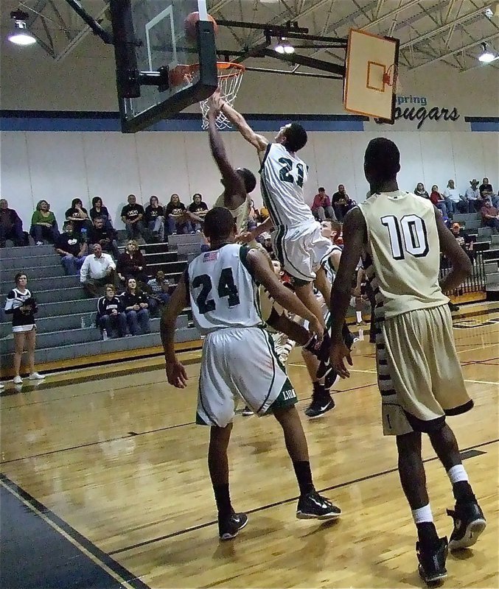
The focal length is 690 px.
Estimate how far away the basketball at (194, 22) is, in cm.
471.1
